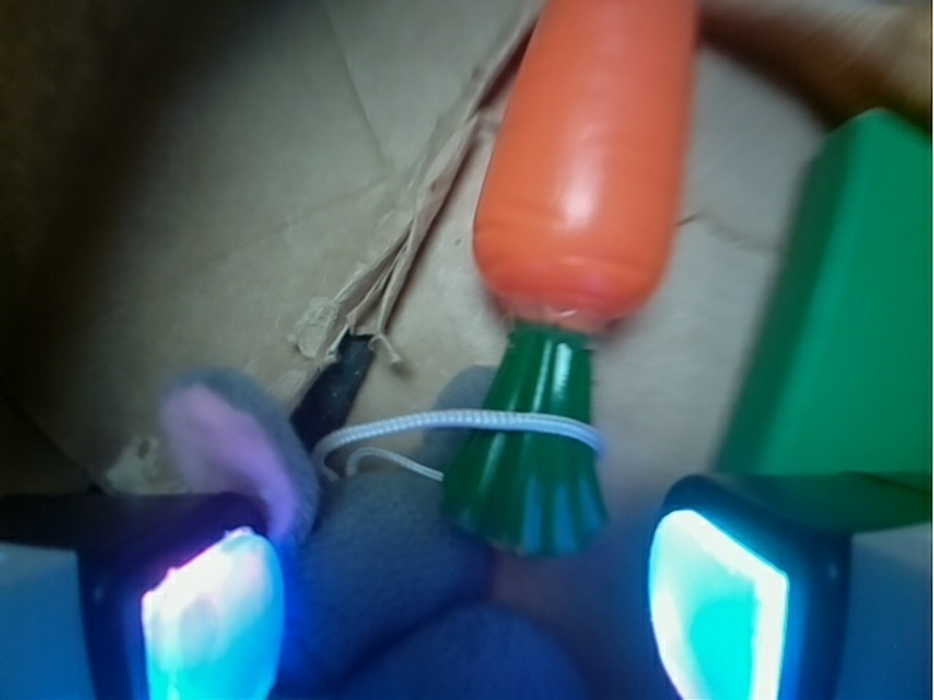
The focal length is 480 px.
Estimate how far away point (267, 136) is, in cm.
9.8
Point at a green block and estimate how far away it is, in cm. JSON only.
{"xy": [835, 397], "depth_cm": 6.7}
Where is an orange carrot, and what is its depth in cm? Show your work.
Position in the image: (581, 188)
Endpoints: (497, 147), (680, 172)
Apparent span = sqrt((680 - 497)**2 + (172 - 147)**2) = 185 px
True span ~ 2.7 cm
Depth = focal length * true span / apparent span = 480 * 2.7 / 185 = 7.0 cm
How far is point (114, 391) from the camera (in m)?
0.098
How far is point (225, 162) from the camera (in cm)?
9.9
